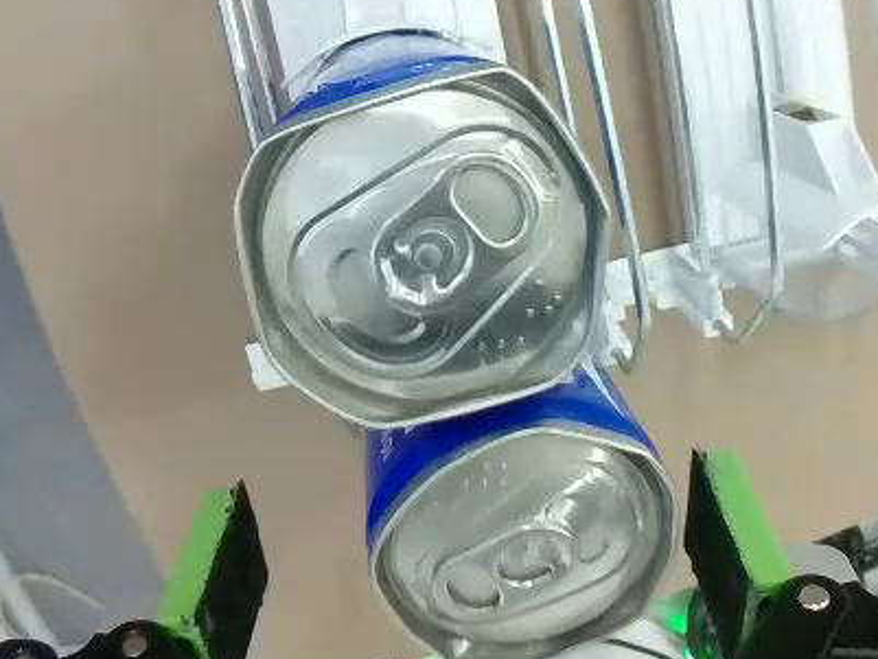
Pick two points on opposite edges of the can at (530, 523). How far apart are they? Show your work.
Physical size ≈ 5.0 cm
Endpoints: (372, 569), (668, 483)
Size in pixels = √((668 - 372)² + (569 - 483)²) = 308 px
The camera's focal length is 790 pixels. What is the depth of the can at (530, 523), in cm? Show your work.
Distance from the camera = focal length · physical size / size in pixels = 790 · 5.0 / 308 = 12.8 cm
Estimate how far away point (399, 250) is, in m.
0.105
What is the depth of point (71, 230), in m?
0.240
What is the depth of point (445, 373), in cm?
11.0
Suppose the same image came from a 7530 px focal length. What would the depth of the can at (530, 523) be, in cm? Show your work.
Distance from the camera = focal length · physical size / size in pixels = 7530 · 5.0 / 308 = 122.2 cm
